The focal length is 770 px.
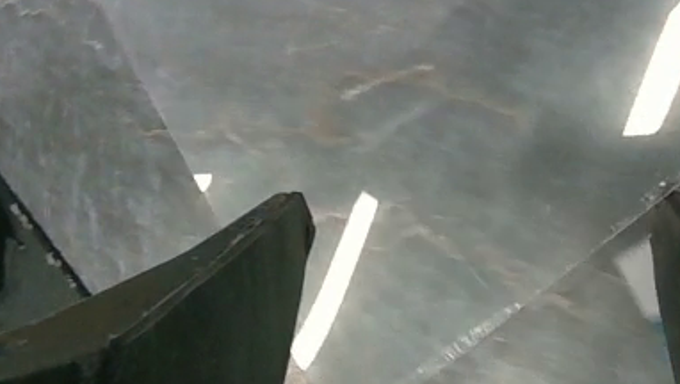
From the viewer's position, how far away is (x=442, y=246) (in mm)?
197

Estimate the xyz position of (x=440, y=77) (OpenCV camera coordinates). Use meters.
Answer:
(0.025, -0.028, 0.188)

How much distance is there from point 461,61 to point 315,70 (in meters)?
0.052

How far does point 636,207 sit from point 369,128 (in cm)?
7.9

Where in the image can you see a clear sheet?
[483, 48]

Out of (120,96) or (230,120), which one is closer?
(230,120)

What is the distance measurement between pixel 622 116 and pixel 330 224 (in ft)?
0.322

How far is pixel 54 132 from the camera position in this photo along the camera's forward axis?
0.340 m

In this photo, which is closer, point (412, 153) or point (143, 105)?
point (412, 153)

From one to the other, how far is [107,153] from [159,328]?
23.4 centimetres

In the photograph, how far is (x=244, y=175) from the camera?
0.252 metres

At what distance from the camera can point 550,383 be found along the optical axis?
0.180 metres

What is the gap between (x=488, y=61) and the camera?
176mm

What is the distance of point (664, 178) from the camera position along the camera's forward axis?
14.9 cm

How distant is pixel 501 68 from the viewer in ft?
0.571

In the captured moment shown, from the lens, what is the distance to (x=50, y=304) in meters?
0.362

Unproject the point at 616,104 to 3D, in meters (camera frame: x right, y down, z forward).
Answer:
(0.058, -0.018, 0.154)

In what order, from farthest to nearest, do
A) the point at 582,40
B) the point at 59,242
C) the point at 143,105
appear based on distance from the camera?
the point at 59,242 > the point at 143,105 > the point at 582,40
